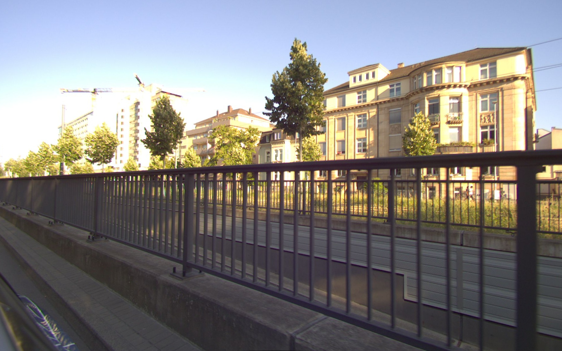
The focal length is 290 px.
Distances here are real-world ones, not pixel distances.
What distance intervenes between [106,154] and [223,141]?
3265cm

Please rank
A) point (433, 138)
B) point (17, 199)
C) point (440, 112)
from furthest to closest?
point (440, 112) → point (433, 138) → point (17, 199)

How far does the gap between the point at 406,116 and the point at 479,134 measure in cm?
888

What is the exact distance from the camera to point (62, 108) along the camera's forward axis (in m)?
32.9

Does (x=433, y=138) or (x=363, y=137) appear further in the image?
(x=363, y=137)

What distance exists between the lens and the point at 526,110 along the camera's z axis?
117ft

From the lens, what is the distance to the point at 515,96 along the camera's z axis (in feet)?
106

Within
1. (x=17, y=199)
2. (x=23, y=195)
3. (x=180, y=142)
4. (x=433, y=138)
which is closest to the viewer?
(x=23, y=195)

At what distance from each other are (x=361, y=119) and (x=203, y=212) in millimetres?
38225

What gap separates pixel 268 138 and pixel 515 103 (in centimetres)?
3827

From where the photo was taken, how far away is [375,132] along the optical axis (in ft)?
141

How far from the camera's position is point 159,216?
13500 mm

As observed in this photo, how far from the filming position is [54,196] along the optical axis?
5.94 m

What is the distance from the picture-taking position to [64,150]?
96.2 ft

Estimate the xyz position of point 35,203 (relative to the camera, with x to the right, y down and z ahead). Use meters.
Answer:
(-6.00, 0.70, 7.27)

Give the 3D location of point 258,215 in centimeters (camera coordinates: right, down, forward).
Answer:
(-56, 128, 934)

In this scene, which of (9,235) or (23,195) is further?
(23,195)

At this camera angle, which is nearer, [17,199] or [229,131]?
[17,199]

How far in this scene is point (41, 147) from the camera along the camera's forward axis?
3627 cm

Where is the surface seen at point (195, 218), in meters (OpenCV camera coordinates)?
(-3.21, 1.69, 11.56)

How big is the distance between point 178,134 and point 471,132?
34.3 meters

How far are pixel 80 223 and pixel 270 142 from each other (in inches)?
1639

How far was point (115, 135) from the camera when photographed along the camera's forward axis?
24.1m
